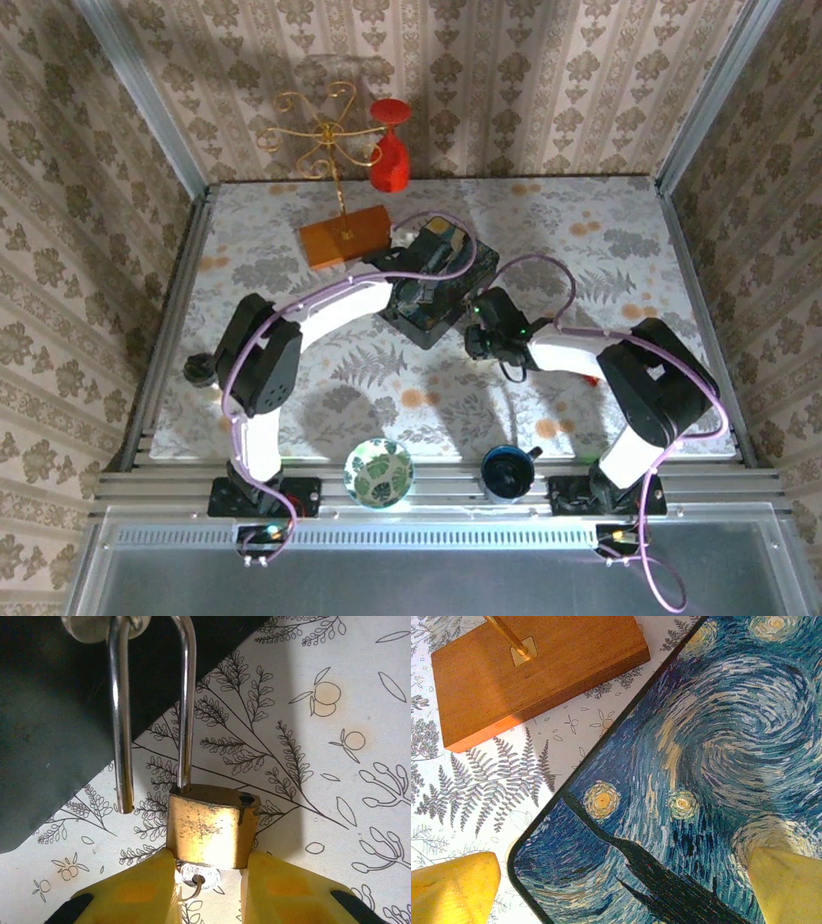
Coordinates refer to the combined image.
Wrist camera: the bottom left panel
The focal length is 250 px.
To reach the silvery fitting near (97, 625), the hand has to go left.
